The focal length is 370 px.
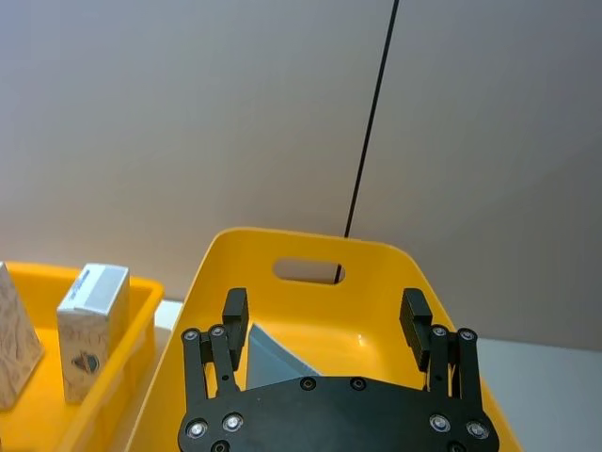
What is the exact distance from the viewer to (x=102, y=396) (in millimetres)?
243

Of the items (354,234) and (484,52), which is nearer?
(484,52)

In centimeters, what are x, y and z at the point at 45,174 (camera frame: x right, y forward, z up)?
(-26.6, 37.9, 5.3)

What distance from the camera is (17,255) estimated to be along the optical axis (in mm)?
424

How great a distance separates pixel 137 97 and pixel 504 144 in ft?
1.157

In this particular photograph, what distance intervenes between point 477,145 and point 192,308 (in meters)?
0.300

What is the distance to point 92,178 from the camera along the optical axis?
38.0cm

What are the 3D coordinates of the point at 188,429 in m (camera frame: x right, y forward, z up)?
(-0.034, 0.108, -0.060)

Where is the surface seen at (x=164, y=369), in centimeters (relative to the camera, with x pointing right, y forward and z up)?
(-8.2, 21.8, -8.5)

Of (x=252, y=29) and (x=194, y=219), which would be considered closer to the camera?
(x=252, y=29)

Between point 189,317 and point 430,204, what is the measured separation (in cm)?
26.0

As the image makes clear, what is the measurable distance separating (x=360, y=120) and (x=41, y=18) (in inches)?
11.51

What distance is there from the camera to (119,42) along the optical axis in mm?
323

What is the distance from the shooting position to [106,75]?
1.101 feet

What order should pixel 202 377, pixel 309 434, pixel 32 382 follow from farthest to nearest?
pixel 32 382 → pixel 202 377 → pixel 309 434

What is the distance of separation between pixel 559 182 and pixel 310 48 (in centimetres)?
28.0

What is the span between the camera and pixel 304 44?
32.2 cm

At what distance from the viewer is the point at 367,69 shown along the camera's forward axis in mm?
330

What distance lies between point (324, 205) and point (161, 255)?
0.193 m

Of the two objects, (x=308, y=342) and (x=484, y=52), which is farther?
(x=308, y=342)

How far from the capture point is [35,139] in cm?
36.3

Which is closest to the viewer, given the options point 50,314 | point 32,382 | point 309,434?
point 309,434

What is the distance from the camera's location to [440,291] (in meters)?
0.435
